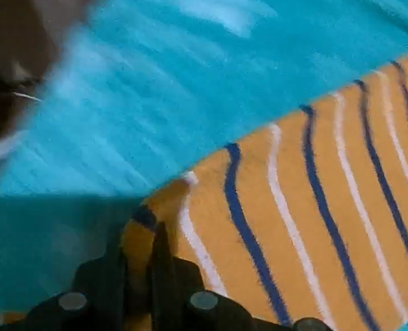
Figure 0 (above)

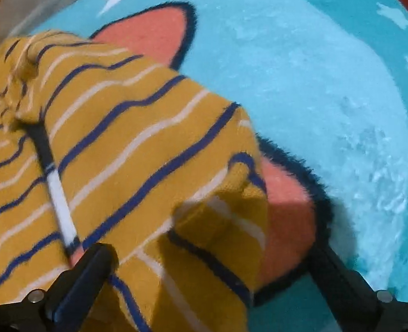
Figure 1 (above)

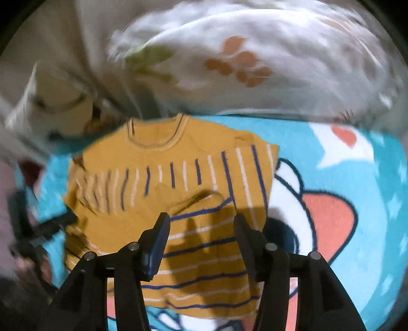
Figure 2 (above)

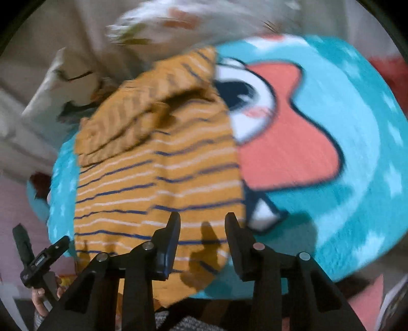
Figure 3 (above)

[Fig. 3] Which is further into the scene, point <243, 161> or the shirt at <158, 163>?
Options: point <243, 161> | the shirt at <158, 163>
the shirt at <158, 163>
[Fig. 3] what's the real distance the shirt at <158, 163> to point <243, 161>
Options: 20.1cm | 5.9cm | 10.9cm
10.9cm
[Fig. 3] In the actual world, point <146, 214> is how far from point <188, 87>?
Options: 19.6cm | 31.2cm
19.6cm
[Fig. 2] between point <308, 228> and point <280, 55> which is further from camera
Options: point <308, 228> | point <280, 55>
point <308, 228>
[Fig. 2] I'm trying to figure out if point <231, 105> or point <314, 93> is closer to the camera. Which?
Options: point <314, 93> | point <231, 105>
point <314, 93>
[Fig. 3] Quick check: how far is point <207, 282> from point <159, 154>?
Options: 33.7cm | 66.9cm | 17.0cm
17.0cm
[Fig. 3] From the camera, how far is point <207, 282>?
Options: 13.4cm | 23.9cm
13.4cm
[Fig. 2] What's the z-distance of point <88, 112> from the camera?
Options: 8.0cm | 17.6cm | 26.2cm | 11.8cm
26.2cm
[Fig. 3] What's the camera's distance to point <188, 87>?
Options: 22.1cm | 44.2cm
22.1cm
